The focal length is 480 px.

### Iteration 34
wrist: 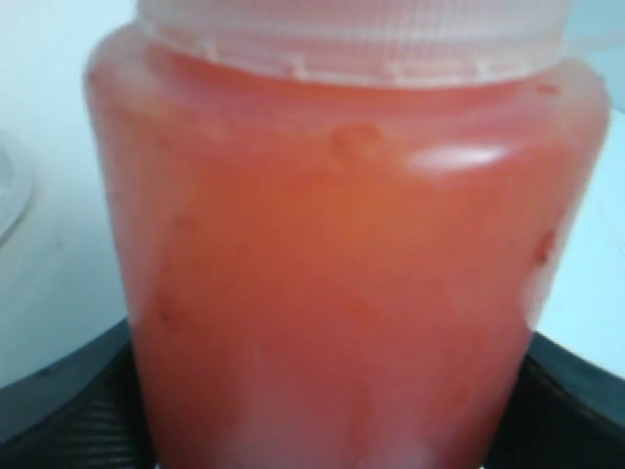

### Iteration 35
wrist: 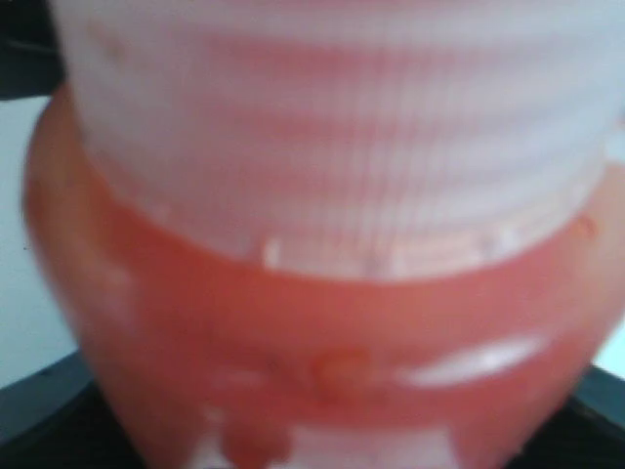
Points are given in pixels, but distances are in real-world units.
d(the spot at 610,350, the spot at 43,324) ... 11 in
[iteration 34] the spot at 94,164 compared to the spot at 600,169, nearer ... the spot at 94,164
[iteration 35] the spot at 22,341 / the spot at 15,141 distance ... 4 in
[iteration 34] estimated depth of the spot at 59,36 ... 9 in
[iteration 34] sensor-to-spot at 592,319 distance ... 9 in
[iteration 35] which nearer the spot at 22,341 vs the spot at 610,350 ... the spot at 22,341
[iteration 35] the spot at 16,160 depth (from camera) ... 10 in
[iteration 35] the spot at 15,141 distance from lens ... 10 in
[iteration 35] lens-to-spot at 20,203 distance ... 9 in
